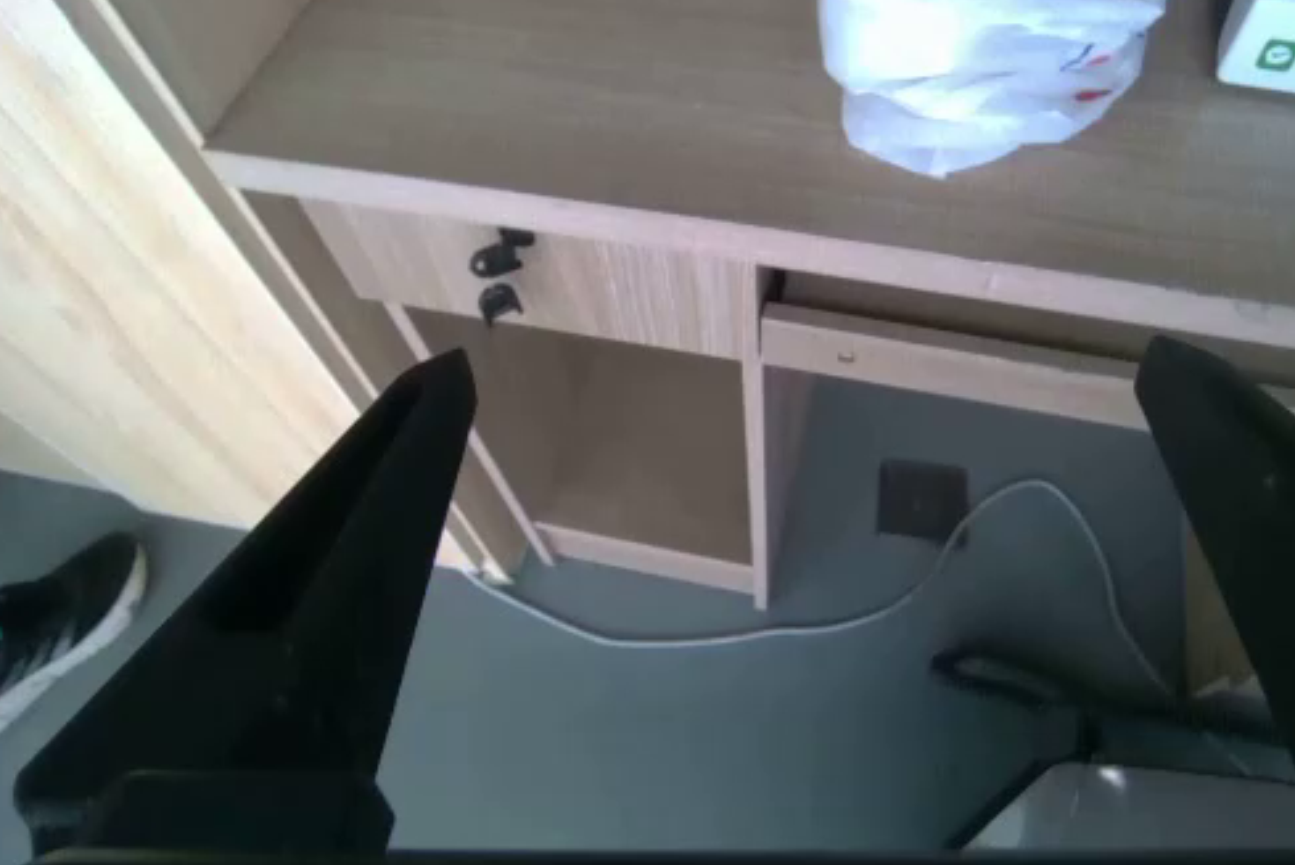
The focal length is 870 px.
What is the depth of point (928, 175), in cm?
44.7
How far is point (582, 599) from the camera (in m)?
1.058
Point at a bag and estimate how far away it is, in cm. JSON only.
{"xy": [981, 59], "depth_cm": 40.7}
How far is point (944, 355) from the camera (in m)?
0.512
